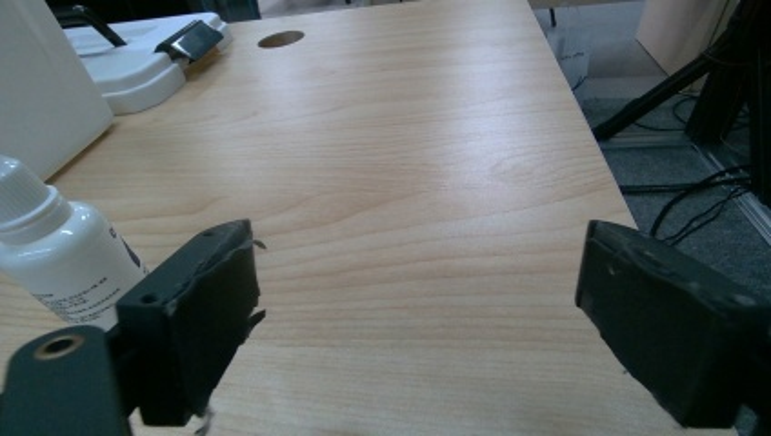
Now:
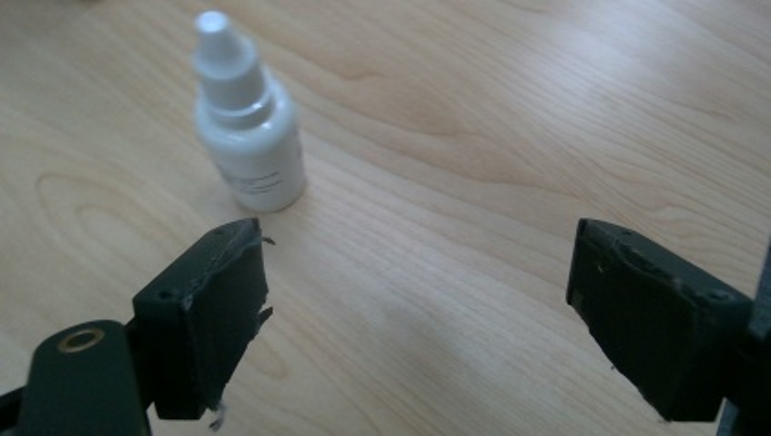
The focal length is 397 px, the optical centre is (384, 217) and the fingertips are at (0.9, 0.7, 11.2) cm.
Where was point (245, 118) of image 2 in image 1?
[34, 222]
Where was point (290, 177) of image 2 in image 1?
[126, 282]
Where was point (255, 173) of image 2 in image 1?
[79, 285]
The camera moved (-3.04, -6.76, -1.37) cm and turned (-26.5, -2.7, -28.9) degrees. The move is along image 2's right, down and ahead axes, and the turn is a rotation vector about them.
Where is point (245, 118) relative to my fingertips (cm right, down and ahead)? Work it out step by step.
Same point in image 1: (34, 222)
Lens distortion: small
Without the rotation = (34, 222) rotated by (26.5, 2.7, 28.9) degrees = (90, -173)
Parallax in y = -173 - 118 = -291 px
Pixels from centre = -173 - 217 = -390 px
Depth = (focal length · move down - pixels from centre · move ahead) / parallax = (397 · (-6.76) - (-390) · (-1.37)) / (-291) = (-2683.72 - 534.3) / (-291) = -3218.02 / (-291) = 11.1 cm
Right of the camera = (x - centre x) · depth / focal length = (245 - 384) · 11.1 / 397 = -3.9 cm
Down from the camera = (y - centre y) · depth / focal length = (118 - 217) · 11.1 / 397 = -2.8 cm
From the fingertips = (right, down, depth) - fingertips = (-3.9, -2.8, 11.1) - (0.9, 0.7, 11.2) = (-4.8, -3.5, -0.1) cm
If I closed now, would that point be between the fingertips? no
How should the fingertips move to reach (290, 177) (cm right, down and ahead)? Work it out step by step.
Same point in image 1: (126, 282)
Lens distortion: small
Without the rotation = (126, 282) rotated by (26.5, 2.7, 28.9) degrees = (174, -40)
Parallax in y = -40 - 177 = -217 px
Pixels from centre = -40 - 217 = -257 px
Depth = (focal length · move down - pixels from centre · move ahead) / parallax = (397 · (-6.76) - (-257) · (-1.37)) / (-217) = (-2683.72 - 352.09) / (-217) = -3035.81 / (-217) = 14.0 cm
Right of the camera = (x - centre x) · depth / focal length = (290 - 384) · 14.0 / 397 = -3.3 cm
Down from the camera = (y - centre y) · depth / focal length = (177 - 217) · 14.0 / 397 = -1.4 cm
From the fingertips = (right, down, depth) - fingertips = (-3.3, -1.4, 14.0) - (0.9, 0.7, 11.2) = (-4.2, -2.1, 2.8) cm
If I closed now, would that point be between the fingertips? no
